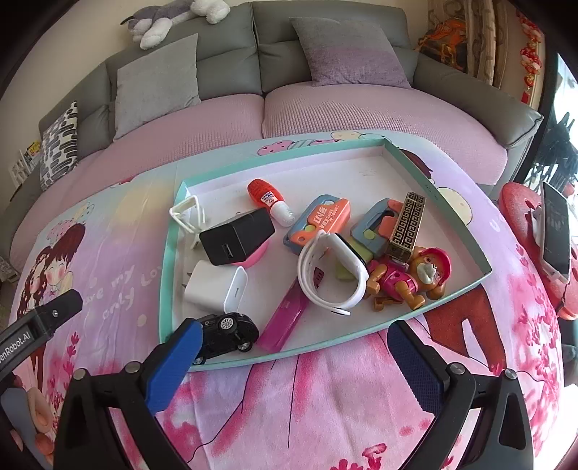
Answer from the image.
Tell me the distance between the camera and the tray @ (169, 260). Answer: Roughly 19.7 cm.
Of point (247, 233) and point (125, 142), which lies nearer to the camera? Answer: Point (247, 233).
Can you tell me whether point (391, 124) or point (335, 82) is closer to the camera? Answer: Point (391, 124).
